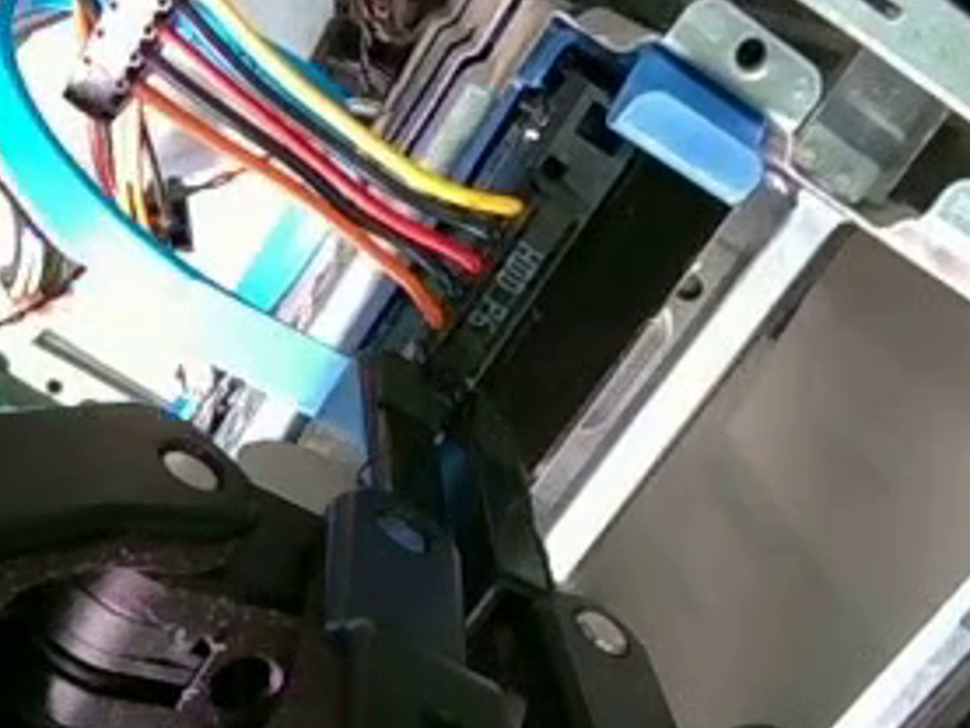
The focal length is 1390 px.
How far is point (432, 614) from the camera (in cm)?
11.3
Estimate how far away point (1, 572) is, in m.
0.096
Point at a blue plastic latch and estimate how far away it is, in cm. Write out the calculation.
Pixel: (681, 120)
Opposite edges: (628, 81), (762, 176)
Apparent size = √((762 - 628)² + (176 - 81)²) = 164 px
Actual size ≈ 1.7 cm
Distance from the camera = focal length × actual size / apparent size = 1390 × 1.7 / 164 = 14.4 cm
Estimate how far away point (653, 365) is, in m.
0.165
